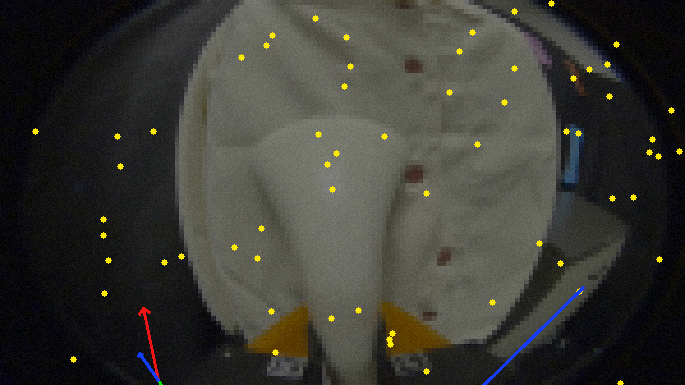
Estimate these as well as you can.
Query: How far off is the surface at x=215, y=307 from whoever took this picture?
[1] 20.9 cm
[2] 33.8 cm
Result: [1] 20.9 cm
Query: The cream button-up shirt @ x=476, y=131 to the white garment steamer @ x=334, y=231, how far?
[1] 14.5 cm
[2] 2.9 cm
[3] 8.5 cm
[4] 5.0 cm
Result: [1] 14.5 cm
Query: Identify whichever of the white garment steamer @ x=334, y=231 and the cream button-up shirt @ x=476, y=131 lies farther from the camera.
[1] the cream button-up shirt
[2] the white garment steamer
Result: [1] the cream button-up shirt
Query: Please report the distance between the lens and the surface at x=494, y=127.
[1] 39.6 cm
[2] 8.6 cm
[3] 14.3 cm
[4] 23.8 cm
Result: [3] 14.3 cm
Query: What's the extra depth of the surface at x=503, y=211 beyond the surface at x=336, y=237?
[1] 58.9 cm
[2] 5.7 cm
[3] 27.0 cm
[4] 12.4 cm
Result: [2] 5.7 cm
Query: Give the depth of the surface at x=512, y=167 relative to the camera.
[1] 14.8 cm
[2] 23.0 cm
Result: [1] 14.8 cm
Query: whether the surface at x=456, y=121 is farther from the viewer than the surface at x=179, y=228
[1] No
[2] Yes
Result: [1] No
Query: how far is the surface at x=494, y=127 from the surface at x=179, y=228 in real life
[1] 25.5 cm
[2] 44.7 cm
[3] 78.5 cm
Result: [2] 44.7 cm
